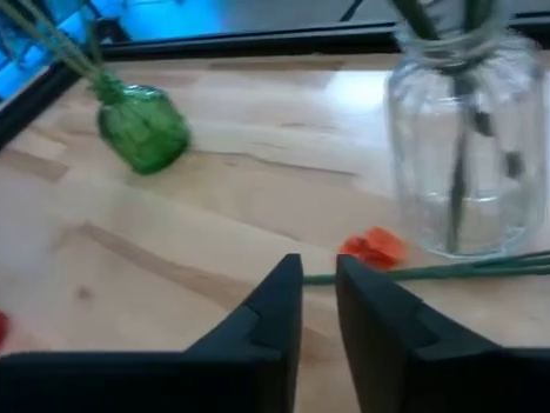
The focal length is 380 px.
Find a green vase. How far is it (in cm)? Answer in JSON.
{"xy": [142, 125], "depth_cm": 30.8}
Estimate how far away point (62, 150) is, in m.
0.442
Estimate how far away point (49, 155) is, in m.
0.447
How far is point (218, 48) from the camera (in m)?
0.422
